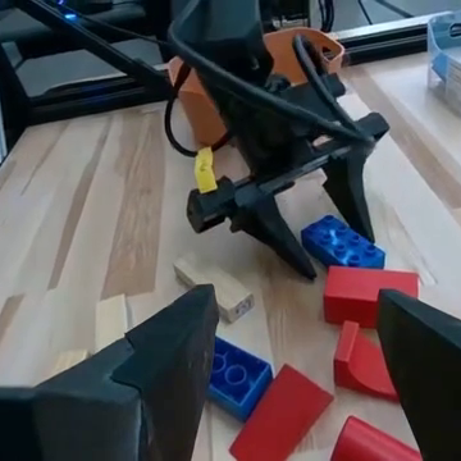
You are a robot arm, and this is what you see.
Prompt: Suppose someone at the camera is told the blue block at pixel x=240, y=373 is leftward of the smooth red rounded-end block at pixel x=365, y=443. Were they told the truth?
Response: yes

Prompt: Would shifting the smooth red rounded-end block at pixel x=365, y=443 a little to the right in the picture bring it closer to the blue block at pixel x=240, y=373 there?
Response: no

